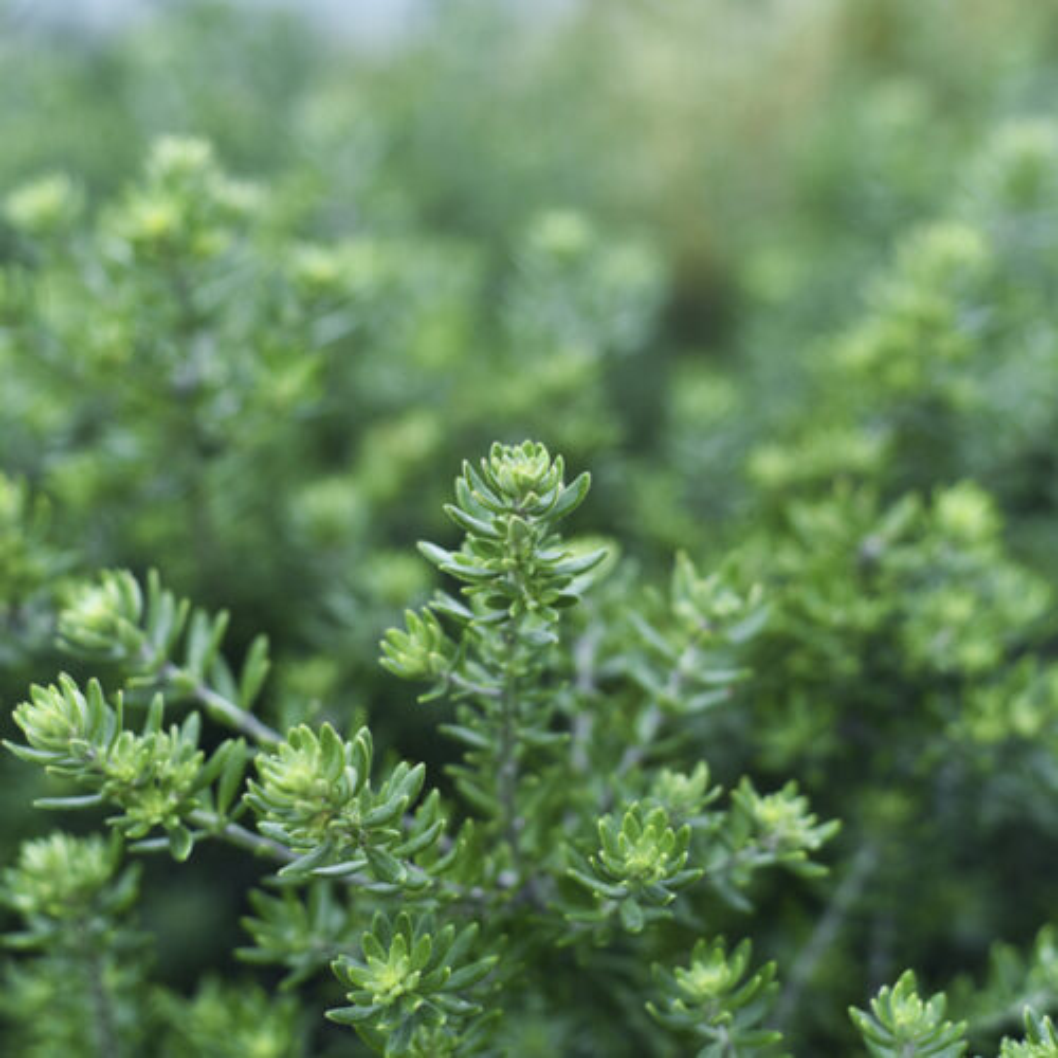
> Where along the depth axis is the rosette of leaves at (343, 809), counting from the camera? I need it in cm. Roughly is fine. Say it as you would aloud.
Twenty-seven centimetres.
> Not the pixel distance, the real one: how far is the plant stem at (511, 752) from point (343, 858)? I need it in cm. Roughly is fine. Say it as you would aloud.
Three centimetres.
> Depth reading at point (343, 858)? I need it in cm. Roughly is fine. Say it as you would aloud.
Twenty-seven centimetres.
> How far away from the viewer does the plant stem at (511, 752) sit? I need it in cm. Roughly is fine. Say it as you would aloud.
Twenty-nine centimetres.
> distance from camera to point (39, 568)? I need it in cm. Roughly is fine. Say it as you would aloud.
Thirty-four centimetres.
> Give me the depth of point (276, 819). I need it in cm. Roughly is fine. Say it as you would aloud.
Twenty-seven centimetres.
> What depth would a depth sensor at the camera report for point (872, 836)? I need it in cm. Roughly is fine. Say it as you would aloud.
Thirty-six centimetres.
